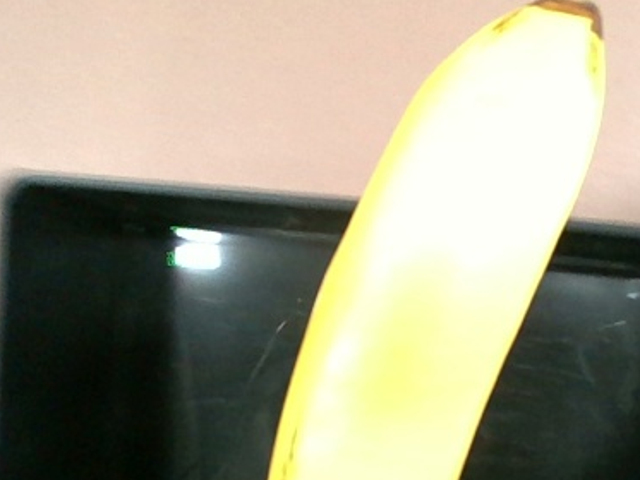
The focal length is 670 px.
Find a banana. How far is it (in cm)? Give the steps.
Location: (458, 218)
Edges: (311, 319), (495, 377)
Size in pixels = sqrt((495 - 311)^2 + (377 - 319)^2) = 193 px
Real size: about 3.5 cm
Depth = focal length * real size / size in pixels = 670 * 3.5 / 193 = 12.2 cm
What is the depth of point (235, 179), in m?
0.344
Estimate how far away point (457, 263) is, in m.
0.114
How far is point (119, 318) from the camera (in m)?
0.345
